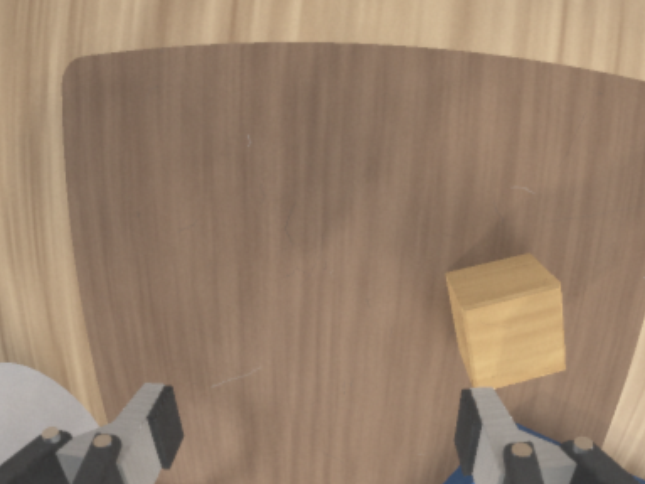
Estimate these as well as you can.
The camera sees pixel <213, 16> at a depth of 0.137 meters.
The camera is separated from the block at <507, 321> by 0.126 meters.
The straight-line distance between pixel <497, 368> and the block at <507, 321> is 0.015 meters.
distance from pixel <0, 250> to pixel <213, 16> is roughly 0.124 meters
